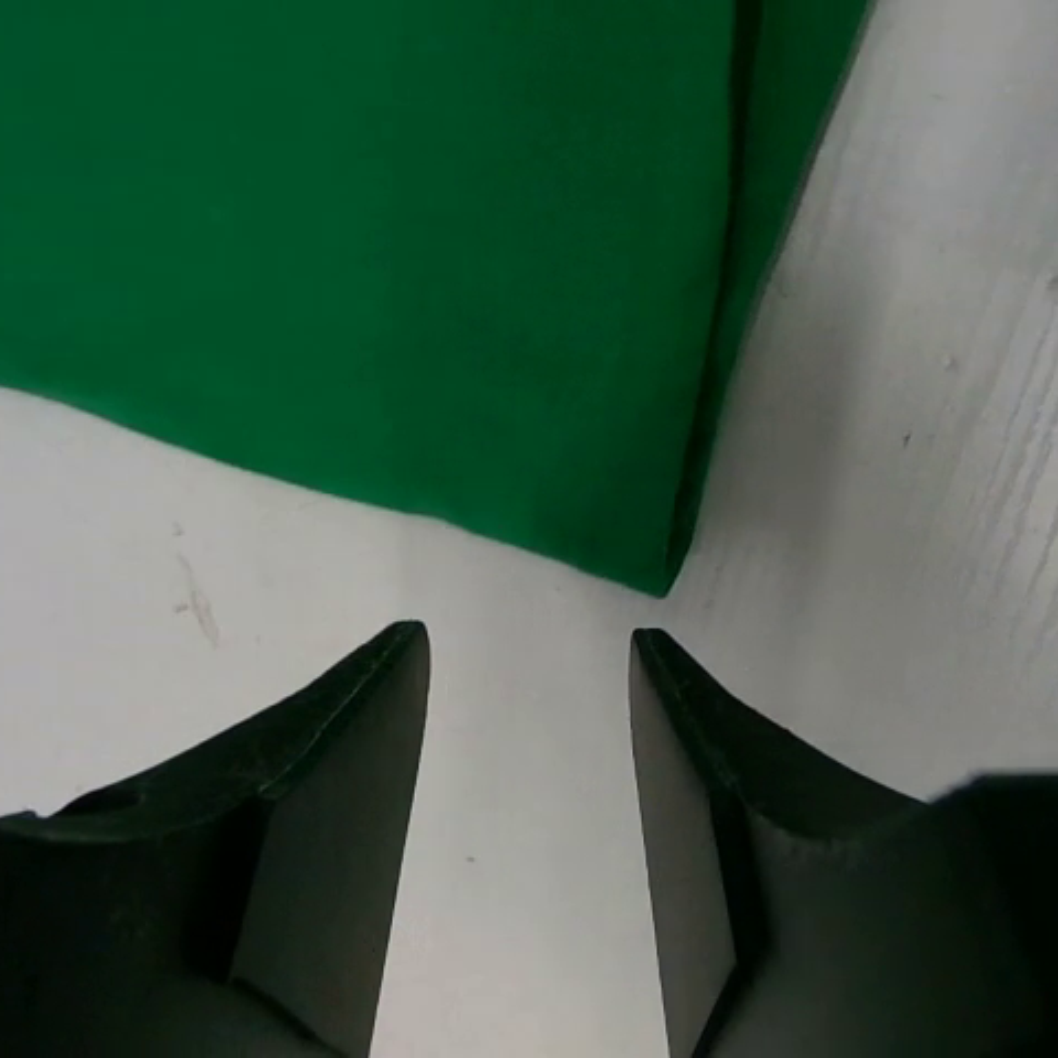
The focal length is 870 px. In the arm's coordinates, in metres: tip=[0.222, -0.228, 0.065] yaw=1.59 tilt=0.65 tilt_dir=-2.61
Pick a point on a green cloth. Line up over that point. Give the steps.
Green cloth: pixel (408, 254)
Where the gripper would land: (604, 561)
Gap right in the picture ≈ -0.043 m
Gap up in the picture ≈ 0.063 m
Picture right, in the arm's axes = (cos(yaw), sin(yaw)) = (cos(1.59), sin(1.59)) = (-0.019, 1.000)
Picture up, in the arm's axes = (-sin(yaw), cos(yaw)) = (-1.000, -0.019)
Move = gap right × picture right + gap up × picture up = -0.043 × (-0.019, 1.000) + 0.063 × (-1.000, -0.019) = (-0.062, -0.044) m
Target = tip + move = (0.222, -0.228) + (-0.062, -0.044) = (0.160, -0.272) m
Distance to move = √((-0.062)² + (-0.044)²) = 0.076 m
Lined up already (within 0.02 m)? 0.076 ≥ 0.02, so no
